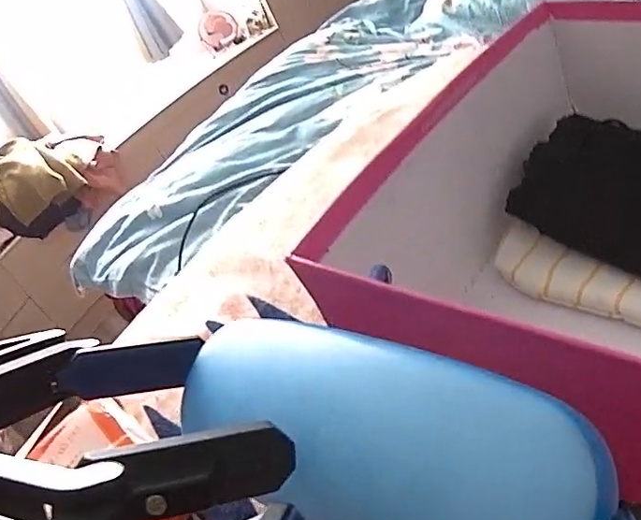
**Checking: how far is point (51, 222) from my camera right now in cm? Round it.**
190 centimeters.

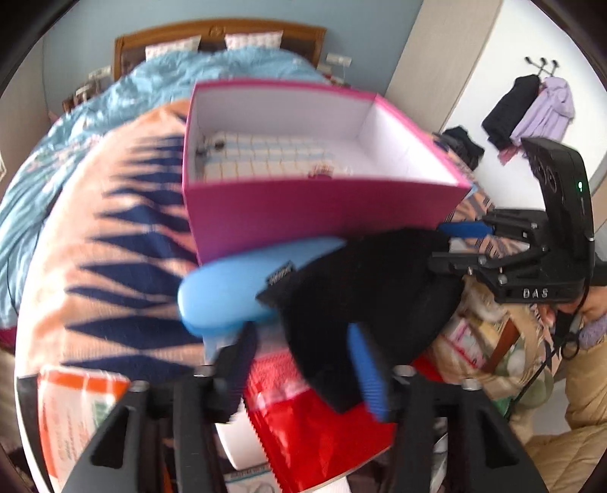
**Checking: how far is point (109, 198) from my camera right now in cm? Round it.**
21 centimeters.

